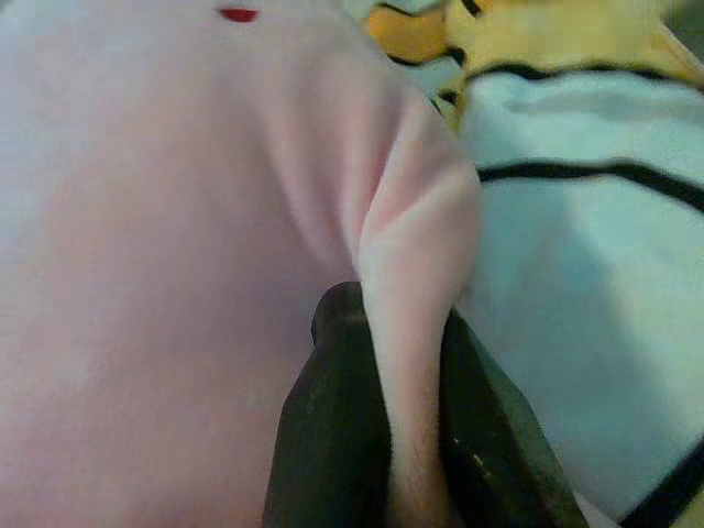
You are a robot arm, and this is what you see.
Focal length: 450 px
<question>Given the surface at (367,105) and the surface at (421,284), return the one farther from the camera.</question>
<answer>Of the surface at (367,105) and the surface at (421,284), the camera is farther from the surface at (367,105).</answer>
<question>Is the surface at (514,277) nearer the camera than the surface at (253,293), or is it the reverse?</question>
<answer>Depth-wise, of the surface at (514,277) and the surface at (253,293), the nearer is the surface at (253,293).</answer>
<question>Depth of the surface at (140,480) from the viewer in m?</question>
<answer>In camera coordinates, the surface at (140,480) has a depth of 0.072 meters.</answer>
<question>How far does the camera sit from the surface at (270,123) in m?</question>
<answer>The distance from the camera to the surface at (270,123) comes out to 0.101 meters.</answer>
